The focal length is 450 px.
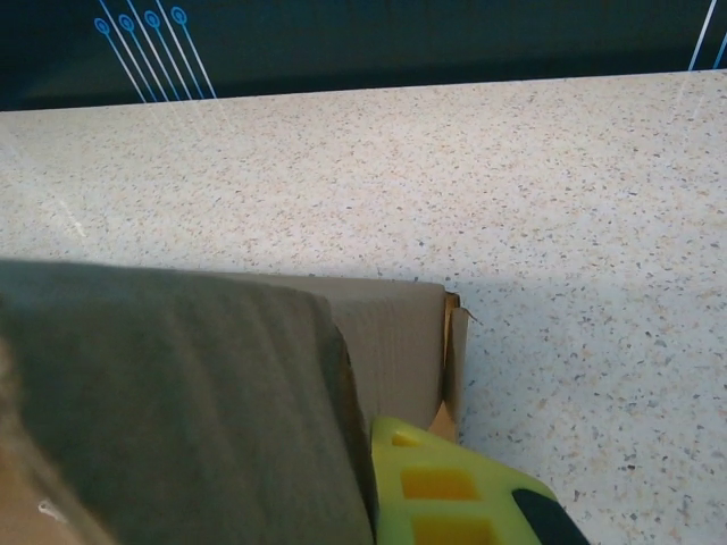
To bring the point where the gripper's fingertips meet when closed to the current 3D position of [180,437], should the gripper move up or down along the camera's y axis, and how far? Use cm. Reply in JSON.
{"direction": "up", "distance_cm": 1.8}

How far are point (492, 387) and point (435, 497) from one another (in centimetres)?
16.8

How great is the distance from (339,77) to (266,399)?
490mm

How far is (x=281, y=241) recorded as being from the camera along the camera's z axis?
1.102ft

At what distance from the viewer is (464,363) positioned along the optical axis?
238 millimetres

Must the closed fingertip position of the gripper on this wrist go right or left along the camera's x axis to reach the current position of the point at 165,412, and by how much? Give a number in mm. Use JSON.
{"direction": "left", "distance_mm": 22}

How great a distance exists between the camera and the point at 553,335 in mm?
242

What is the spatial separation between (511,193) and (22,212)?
466 mm

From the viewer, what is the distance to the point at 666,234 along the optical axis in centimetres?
27.0

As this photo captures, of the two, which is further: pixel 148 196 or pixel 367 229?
pixel 148 196

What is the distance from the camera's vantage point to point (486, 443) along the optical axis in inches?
8.36

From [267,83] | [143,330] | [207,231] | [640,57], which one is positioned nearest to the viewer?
[143,330]

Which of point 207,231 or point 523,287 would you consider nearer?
point 523,287

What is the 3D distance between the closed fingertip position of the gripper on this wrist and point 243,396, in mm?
47

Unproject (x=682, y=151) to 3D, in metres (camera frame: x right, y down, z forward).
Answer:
(0.226, -0.089, 0.313)

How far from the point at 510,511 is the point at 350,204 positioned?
0.30 meters

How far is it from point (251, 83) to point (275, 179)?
0.20m

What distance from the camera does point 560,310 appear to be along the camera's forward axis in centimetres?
25.1

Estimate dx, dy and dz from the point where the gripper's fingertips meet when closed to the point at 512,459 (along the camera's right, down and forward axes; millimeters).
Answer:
(67, 50, 112)

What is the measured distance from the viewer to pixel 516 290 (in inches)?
10.47

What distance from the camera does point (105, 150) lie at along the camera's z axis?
1.624 ft

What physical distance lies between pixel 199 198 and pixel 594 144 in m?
0.33

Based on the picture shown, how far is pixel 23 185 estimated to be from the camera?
479 millimetres

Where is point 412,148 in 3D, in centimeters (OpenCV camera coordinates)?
(4.1, -11.0, 37.9)

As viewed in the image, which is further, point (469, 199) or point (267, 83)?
point (267, 83)

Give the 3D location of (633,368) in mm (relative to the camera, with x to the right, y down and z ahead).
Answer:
(134, 46, 221)

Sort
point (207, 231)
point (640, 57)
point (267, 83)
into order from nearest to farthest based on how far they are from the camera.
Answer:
point (207, 231)
point (640, 57)
point (267, 83)
